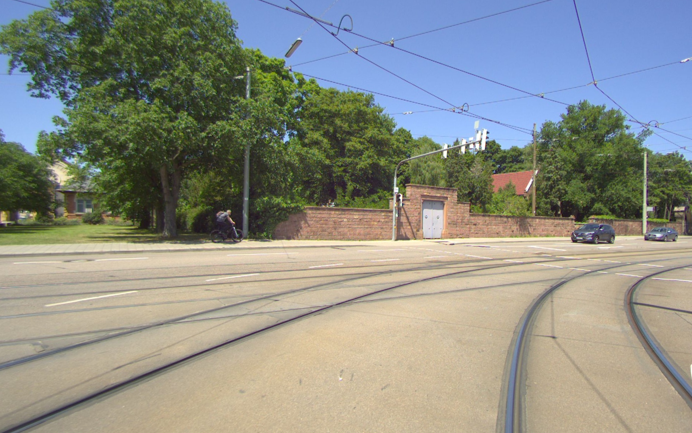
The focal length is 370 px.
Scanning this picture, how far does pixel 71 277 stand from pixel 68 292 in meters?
1.90

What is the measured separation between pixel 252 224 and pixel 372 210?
8.07 m

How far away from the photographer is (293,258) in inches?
545

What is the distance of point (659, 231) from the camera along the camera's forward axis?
1477 inches

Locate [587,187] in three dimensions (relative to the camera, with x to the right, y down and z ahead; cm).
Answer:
(3722, -427, 5598)

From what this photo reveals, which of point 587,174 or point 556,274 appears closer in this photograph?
point 556,274

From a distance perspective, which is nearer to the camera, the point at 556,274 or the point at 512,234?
the point at 556,274

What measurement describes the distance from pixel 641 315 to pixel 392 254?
10413 millimetres

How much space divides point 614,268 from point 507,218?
21029 millimetres

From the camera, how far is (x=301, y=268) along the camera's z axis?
1132 cm

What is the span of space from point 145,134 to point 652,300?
19.0 meters

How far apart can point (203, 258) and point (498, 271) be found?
10.00 m

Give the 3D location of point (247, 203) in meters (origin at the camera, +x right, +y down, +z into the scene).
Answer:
(-5.96, -0.73, 22.51)

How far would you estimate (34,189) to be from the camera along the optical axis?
130 ft

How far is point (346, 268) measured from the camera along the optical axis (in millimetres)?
11417

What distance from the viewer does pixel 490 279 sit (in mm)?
9619

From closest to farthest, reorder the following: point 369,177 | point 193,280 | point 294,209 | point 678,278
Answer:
point 193,280, point 678,278, point 294,209, point 369,177

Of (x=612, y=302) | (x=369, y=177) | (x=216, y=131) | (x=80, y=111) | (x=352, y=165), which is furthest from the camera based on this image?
(x=369, y=177)

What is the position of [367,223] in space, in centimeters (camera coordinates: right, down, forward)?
(148, 47, 2514)

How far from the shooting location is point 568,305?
22.0ft

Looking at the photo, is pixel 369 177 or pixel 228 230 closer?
pixel 228 230

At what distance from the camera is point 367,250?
676 inches

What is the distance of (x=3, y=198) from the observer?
3141cm
